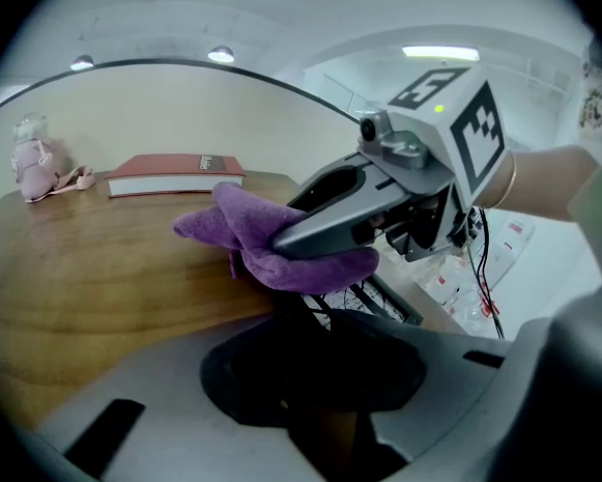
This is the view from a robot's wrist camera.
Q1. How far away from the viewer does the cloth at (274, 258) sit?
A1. 4.9in.

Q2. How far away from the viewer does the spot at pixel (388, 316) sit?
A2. 5.1in.

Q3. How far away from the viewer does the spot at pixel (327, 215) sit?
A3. 4.5in.

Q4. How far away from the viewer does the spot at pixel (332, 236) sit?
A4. 4.4in.

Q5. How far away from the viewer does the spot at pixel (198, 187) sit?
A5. 9.4in.

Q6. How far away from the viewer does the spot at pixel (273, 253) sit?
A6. 5.0in.

